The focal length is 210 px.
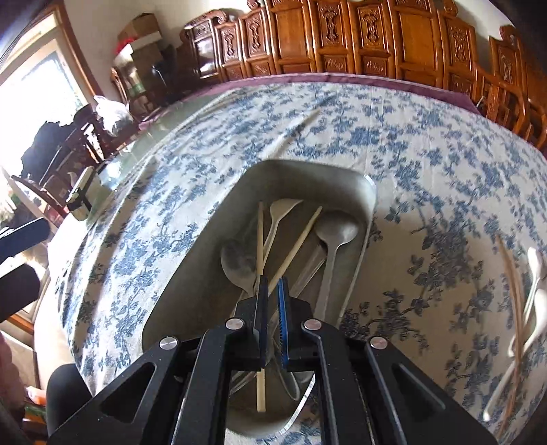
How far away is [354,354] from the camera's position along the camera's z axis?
65mm

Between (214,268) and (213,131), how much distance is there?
0.349 m

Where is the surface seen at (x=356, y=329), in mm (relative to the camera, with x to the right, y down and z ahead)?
(65, 82, 141)

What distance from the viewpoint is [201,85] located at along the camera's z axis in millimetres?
1378

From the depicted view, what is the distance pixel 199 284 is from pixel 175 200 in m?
0.176

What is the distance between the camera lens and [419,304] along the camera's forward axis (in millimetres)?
136

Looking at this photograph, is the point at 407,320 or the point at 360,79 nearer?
the point at 407,320

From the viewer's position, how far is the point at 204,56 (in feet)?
3.942

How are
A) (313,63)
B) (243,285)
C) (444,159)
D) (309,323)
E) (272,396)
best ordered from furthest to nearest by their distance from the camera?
(313,63), (444,159), (243,285), (272,396), (309,323)

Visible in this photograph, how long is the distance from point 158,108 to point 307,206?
1640 mm

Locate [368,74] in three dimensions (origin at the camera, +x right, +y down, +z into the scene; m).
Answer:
(0.504, -0.790, 0.838)

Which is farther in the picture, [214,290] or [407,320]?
[214,290]

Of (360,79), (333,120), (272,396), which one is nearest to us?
(272,396)

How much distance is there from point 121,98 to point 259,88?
62.81 inches

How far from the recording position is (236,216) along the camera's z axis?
19.6 centimetres

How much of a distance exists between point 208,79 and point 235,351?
1782mm

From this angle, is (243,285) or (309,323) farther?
(243,285)

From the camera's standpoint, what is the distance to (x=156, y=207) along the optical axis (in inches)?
11.76

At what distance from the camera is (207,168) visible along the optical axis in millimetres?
325

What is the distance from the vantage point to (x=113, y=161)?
0.563 meters

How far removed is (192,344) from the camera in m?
0.071

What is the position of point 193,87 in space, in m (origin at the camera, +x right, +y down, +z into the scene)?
(-0.663, -1.142, 1.419)

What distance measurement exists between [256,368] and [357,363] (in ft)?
0.125
